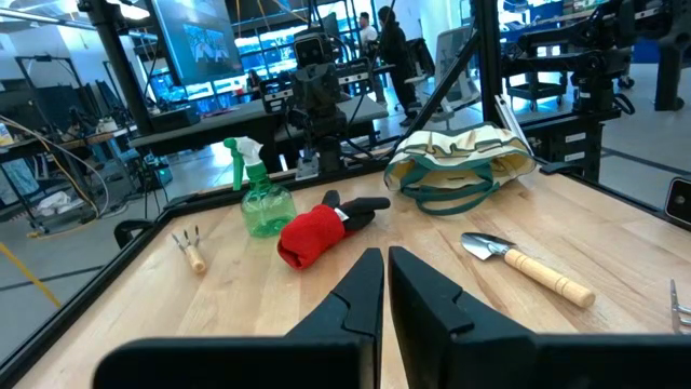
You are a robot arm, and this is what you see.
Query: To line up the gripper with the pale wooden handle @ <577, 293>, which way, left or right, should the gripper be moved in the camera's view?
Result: right
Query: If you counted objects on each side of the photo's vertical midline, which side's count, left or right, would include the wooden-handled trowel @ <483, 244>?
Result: right
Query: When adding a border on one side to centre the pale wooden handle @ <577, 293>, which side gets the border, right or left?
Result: right
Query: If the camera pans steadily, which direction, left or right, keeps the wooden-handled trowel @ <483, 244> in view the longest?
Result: right
